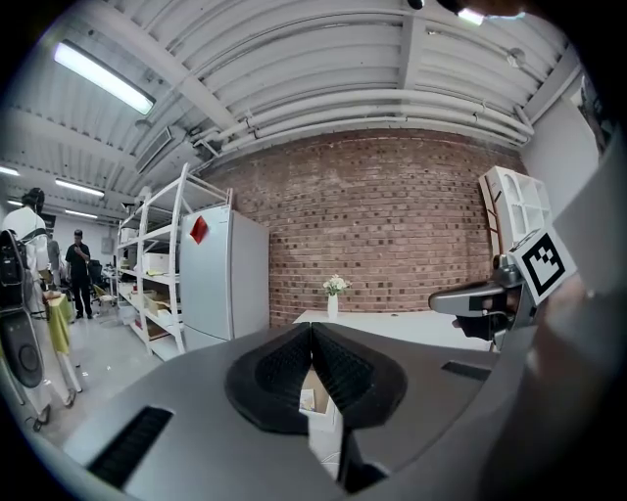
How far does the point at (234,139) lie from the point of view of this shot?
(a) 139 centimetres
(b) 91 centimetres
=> (a)
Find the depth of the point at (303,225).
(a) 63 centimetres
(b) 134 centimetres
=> (b)
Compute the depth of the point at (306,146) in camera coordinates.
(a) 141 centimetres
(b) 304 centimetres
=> (a)
